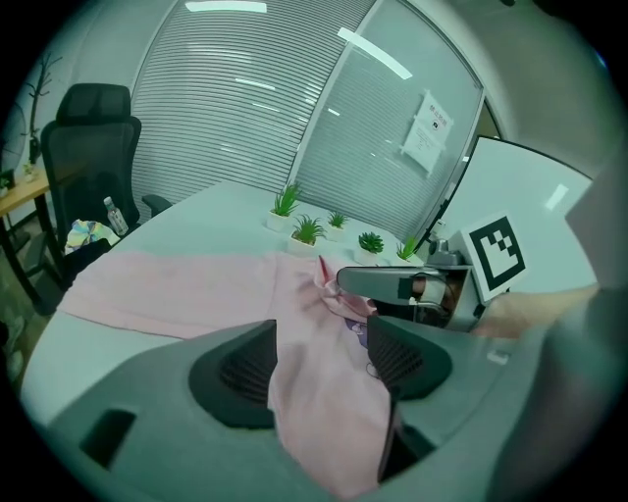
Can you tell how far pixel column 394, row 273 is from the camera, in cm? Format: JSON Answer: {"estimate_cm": 13.0}
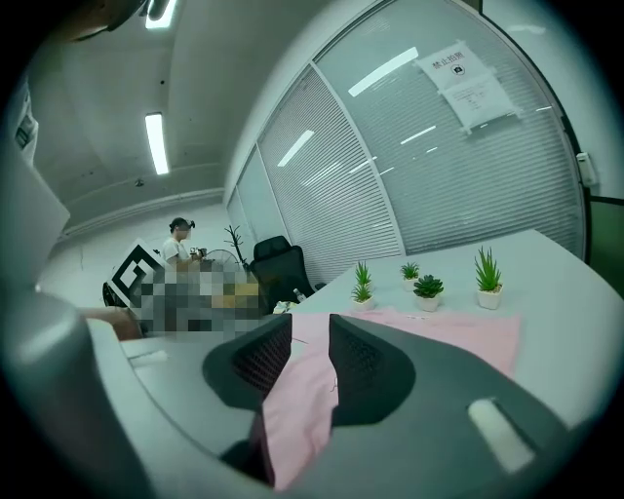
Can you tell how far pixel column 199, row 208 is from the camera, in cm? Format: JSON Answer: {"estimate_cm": 289.8}
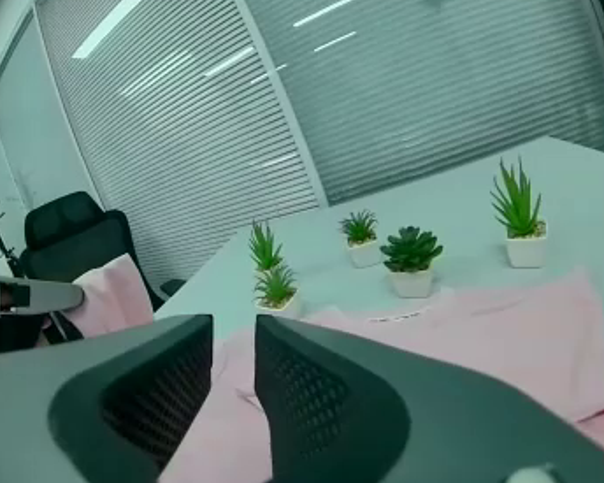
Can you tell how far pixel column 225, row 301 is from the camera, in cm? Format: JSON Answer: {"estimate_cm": 51.0}
